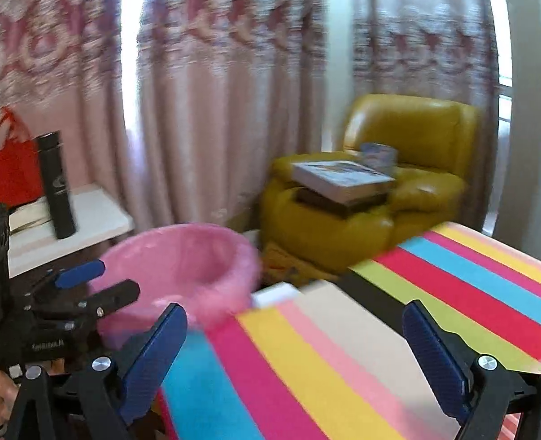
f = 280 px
What is the depth value of the spot at pixel (161, 257)? No need to be exact.

About 478 millimeters

In terms of distance from the camera, does the spot at pixel (354, 430) exceed the spot at pixel (381, 129)? (Y/N)

N

What distance is the spot at pixel (355, 151) from the camera at? No need to be exact.

About 1673 millimeters

Guess how far the spot at pixel (360, 142) is from the lens. No need to be exact.

About 1613 millimeters

What's the distance from my viewpoint to the spot at pixel (315, 278)? No need to be exact.

About 1131 millimeters

From where this photo was taken, how far away is the spot at pixel (500, 65)? No need to be exact.

About 973 millimeters

